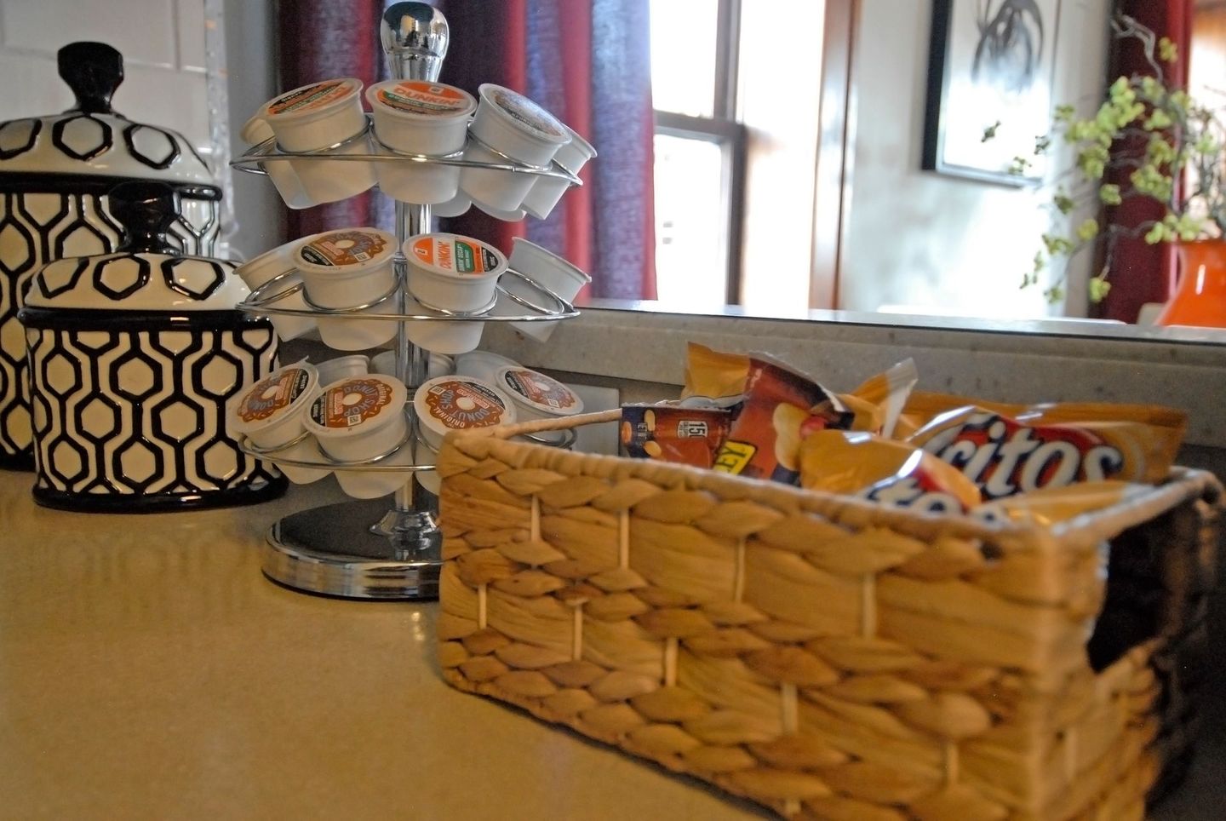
What depth does the camera see the white plastic pod cup at (512, 141) at? (in mm) Answer in a sentence.
=> The depth is 634 mm.
Of the chrome stand base and the spot at (249, 351), is the latter farther from the camera?
=> yep
Between the spot at (744, 540) and the canister lid at (139, 265), what's closest to the camera? Tell me briefly.
=> Closer: the spot at (744, 540)
Estimate the distance from the camera to the black and white ceramic canister at (142, 372). (in mm) Answer in a sentence.
=> I'd estimate 742 mm.
How far from the camera would you say the spot at (948, 378) is? (in mm) Tell me briefly.
=> Roughly 626 mm.
Work out how far the spot at (512, 479) is from the camera's viewpoint. (in mm) Tell me briefly.
=> Depth: 524 mm.
Length of the straight line joining the black and white ceramic canister at (142, 372) and the canister lid at (139, 265)? (in mm) Tell me briefly.
=> ~58 mm
